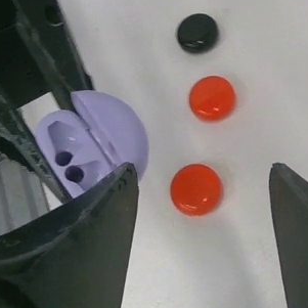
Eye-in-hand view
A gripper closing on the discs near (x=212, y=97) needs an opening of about 48 millimetres.
